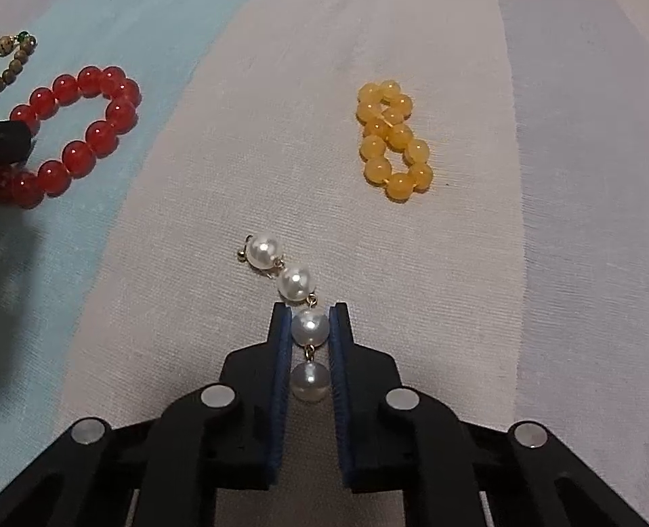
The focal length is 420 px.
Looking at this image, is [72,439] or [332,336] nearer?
[72,439]

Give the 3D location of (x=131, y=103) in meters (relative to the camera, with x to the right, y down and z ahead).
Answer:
(-0.083, -0.067, 0.156)

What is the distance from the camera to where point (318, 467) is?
4.44 inches

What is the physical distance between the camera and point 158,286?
132 mm

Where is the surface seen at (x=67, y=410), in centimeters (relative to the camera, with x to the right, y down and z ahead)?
(-8.3, 5.1, 11.2)

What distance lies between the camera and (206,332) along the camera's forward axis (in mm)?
127

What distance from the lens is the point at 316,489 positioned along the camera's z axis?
110 mm

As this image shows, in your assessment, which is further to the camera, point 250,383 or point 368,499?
point 368,499

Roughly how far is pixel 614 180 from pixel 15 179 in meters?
0.270

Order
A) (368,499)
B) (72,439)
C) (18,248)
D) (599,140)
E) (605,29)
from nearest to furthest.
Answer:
(72,439) → (368,499) → (18,248) → (599,140) → (605,29)

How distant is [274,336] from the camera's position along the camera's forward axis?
10.6 centimetres

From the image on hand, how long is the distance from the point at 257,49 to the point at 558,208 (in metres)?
0.157

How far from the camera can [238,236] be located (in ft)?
0.461

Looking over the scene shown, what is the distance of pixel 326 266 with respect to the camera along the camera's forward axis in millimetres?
138

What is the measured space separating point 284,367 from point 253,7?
7.80 inches

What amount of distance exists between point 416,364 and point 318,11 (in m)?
0.188

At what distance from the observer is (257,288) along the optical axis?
13.3 cm
